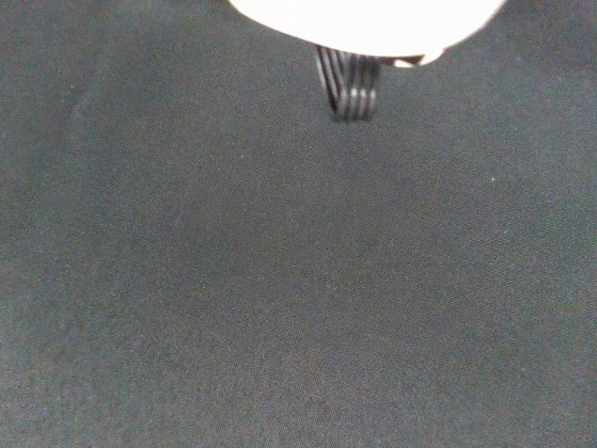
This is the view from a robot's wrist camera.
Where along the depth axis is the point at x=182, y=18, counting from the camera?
approximately 24.3 cm
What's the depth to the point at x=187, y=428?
approximately 22.5 cm
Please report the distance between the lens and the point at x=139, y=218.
approximately 23.5 cm
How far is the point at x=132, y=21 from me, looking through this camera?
approximately 24.4 cm
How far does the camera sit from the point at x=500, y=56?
approximately 23.5 cm
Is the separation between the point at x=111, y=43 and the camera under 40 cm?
yes
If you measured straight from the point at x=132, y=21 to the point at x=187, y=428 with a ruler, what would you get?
approximately 16.8 cm
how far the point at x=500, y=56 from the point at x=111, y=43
approximately 16.1 cm
